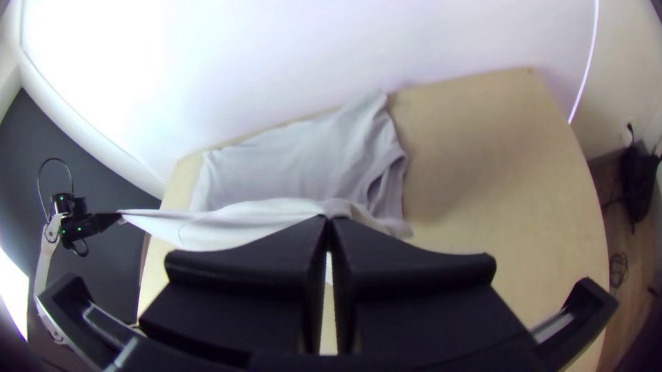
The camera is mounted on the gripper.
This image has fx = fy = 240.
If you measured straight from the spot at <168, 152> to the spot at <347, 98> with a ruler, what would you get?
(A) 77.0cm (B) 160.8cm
(A) 77.0cm
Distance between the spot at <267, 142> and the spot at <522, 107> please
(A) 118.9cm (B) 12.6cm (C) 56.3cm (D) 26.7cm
(C) 56.3cm
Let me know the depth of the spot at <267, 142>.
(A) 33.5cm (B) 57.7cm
(B) 57.7cm
